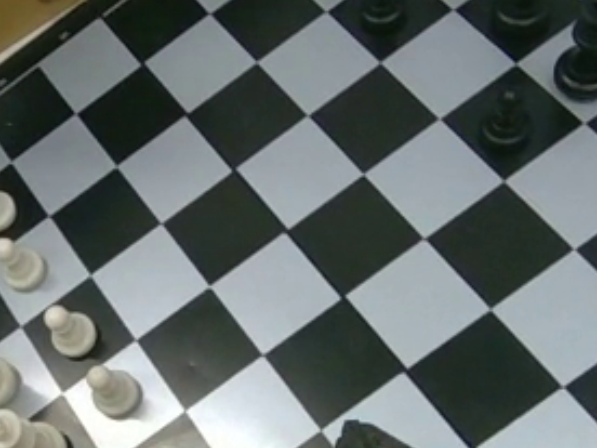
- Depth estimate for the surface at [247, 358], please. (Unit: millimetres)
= 313
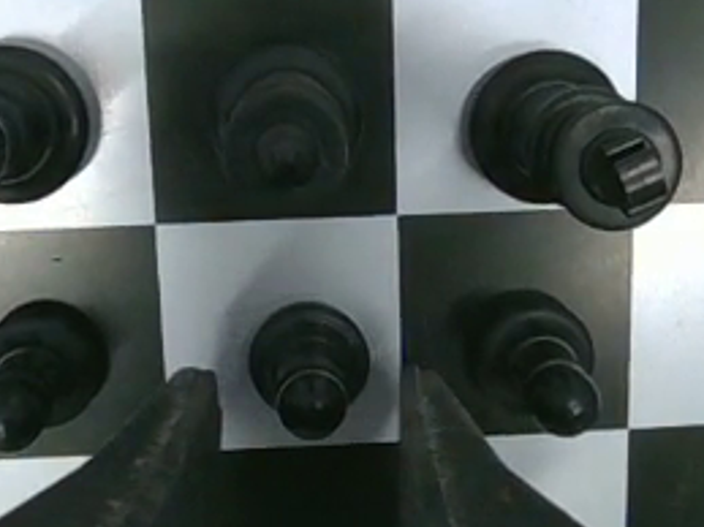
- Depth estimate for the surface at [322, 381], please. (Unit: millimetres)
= 151
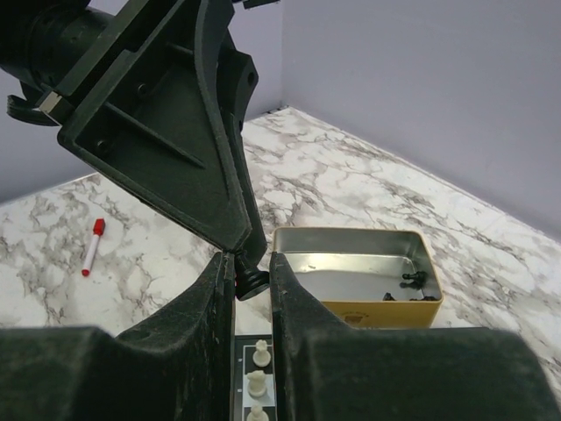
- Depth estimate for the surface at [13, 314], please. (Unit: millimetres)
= 442
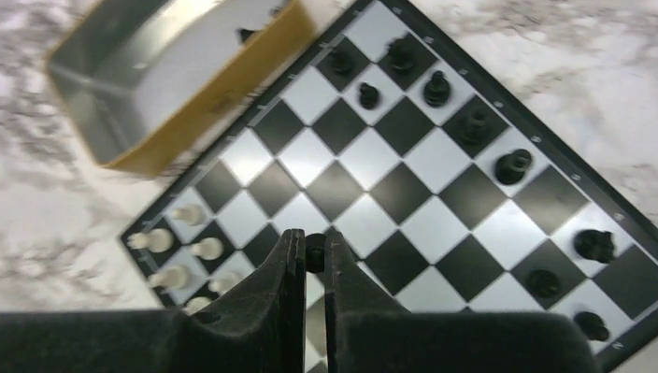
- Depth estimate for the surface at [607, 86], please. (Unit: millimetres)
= 255
